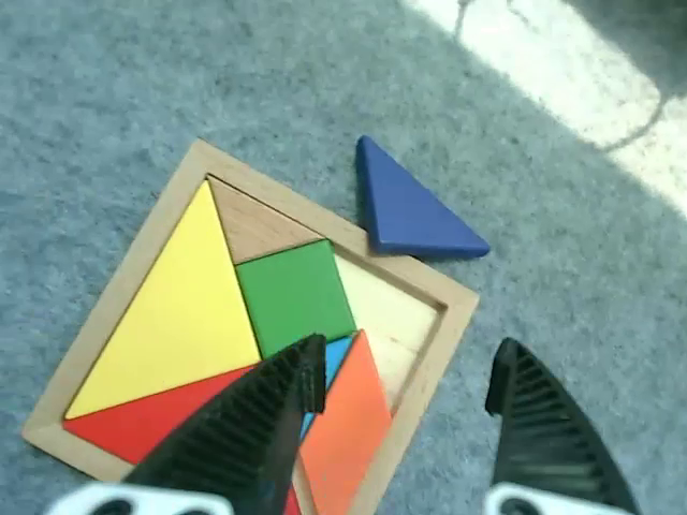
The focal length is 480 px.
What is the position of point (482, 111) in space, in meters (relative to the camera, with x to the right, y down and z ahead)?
(0.053, -0.061, 0.202)

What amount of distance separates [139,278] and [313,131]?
0.09 meters

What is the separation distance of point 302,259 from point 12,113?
123 millimetres

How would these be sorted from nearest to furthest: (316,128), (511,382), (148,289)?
(511,382) < (148,289) < (316,128)

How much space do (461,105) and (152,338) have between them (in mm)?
150

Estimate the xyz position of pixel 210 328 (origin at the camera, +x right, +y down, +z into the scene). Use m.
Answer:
(-0.052, 0.025, 0.172)

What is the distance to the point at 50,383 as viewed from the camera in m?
0.17

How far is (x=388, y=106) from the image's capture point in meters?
0.20

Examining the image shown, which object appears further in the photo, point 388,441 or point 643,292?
point 643,292

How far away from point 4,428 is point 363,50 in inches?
7.70

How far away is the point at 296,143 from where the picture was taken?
19.2 centimetres

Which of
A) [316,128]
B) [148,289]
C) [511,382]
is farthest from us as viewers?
[316,128]

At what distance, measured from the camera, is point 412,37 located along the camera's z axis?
0.20 meters

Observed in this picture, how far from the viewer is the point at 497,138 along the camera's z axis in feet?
0.66

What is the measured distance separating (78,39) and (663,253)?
251 mm

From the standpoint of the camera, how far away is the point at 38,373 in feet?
0.57

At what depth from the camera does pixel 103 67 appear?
0.19m

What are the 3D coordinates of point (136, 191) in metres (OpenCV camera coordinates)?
(-0.083, -0.025, 0.184)

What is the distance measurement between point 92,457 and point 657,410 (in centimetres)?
21.4

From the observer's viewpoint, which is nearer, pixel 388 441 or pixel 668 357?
pixel 388 441

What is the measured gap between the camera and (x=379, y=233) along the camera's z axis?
173mm

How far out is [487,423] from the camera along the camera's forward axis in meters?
0.19
